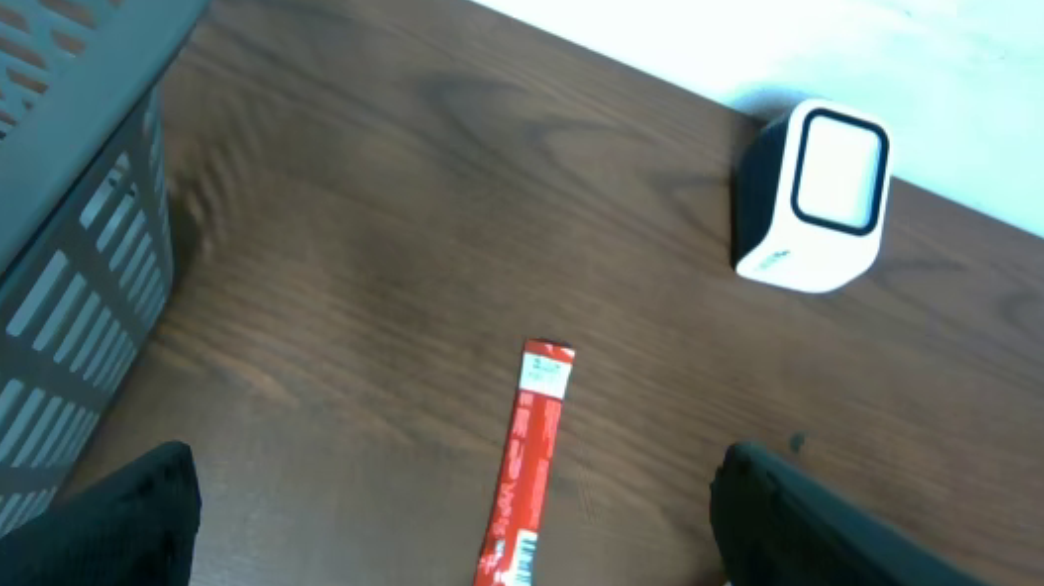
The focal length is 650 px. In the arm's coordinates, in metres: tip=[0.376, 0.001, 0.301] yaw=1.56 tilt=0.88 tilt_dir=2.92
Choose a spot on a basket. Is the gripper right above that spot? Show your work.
Basket: pixel (10, 0)
Where the gripper would land: (317, 506)
Gap right in the image: about -0.145 m
Gap up in the image: about 0.177 m
Image right, in the arm's axes = (cos(yaw), sin(yaw)) = (cos(1.56), sin(1.56)) = (0.011, 1.000)
Image up, in the arm's axes = (-sin(yaw), cos(yaw)) = (-1.000, 0.011)
Move = gap right * image right + gap up * image up = -0.145 * (0.011, 1.000) + 0.177 * (-1.000, 0.011) = (-0.179, -0.143) m
New position = tip + move = (0.376, 0.001) + (-0.179, -0.143) = (0.197, -0.142) m
Length of the move = sqrt((-0.179)^2 + (-0.143)^2) = 0.229 m
Lined up (within 0.02 m)? 0.229 >= 0.02, so no
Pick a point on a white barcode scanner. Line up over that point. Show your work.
White barcode scanner: pixel (813, 175)
Where the gripper would land: (317, 506)
Gap right in the image: about 0.320 m
Gap up in the image: about 0.221 m
Image right, in the arm's axes = (cos(yaw), sin(yaw)) = (cos(1.56), sin(1.56)) = (0.011, 1.000)
Image up, in the arm's axes = (-sin(yaw), cos(yaw)) = (-1.000, 0.011)
Move = gap right * image right + gap up * image up = 0.320 * (0.011, 1.000) + 0.221 * (-1.000, 0.011) = (-0.217, 0.322) m
New position = tip + move = (0.376, 0.001) + (-0.217, 0.322) = (0.159, 0.323) m
Length of the move = sqrt((-0.217)^2 + 0.322^2) = 0.388 m
Lined up before the move (within 0.02 m)? 0.388 >= 0.02, so no
